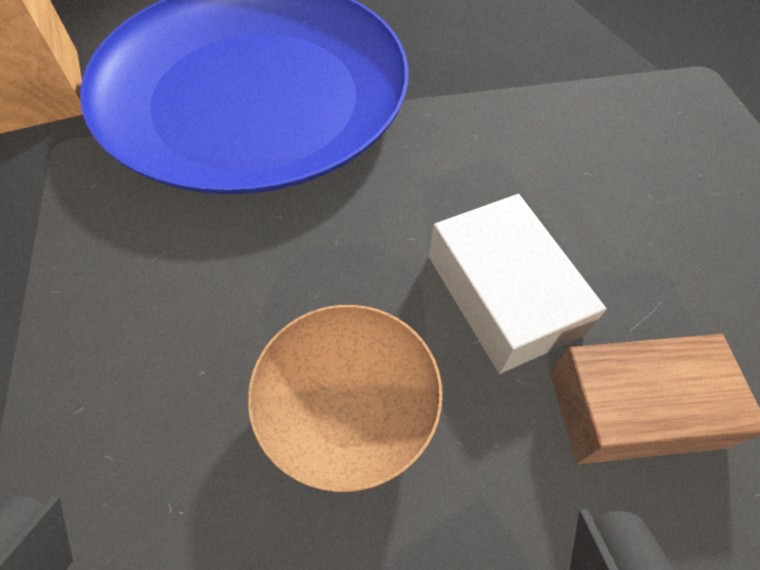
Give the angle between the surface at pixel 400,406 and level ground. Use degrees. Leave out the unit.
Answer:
38
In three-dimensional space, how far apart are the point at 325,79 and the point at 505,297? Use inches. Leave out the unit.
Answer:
9.5
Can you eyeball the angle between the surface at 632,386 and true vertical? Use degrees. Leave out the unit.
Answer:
90
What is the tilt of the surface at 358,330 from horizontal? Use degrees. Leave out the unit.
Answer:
55
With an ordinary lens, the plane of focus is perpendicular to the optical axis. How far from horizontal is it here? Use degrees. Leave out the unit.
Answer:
31
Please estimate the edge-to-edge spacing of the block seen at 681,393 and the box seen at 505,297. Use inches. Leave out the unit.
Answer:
0.4
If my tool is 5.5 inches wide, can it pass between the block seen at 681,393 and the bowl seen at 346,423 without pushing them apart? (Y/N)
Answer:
N
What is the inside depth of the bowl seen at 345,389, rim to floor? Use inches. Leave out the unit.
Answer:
1.3
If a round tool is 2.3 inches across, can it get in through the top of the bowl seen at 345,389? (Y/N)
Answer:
Y
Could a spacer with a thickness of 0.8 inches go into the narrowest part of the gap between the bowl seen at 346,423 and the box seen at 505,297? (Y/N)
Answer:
Y
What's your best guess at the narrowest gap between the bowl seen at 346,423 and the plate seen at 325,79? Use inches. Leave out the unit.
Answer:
3.8
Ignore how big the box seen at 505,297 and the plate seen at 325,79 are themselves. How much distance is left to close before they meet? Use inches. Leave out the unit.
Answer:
3.0
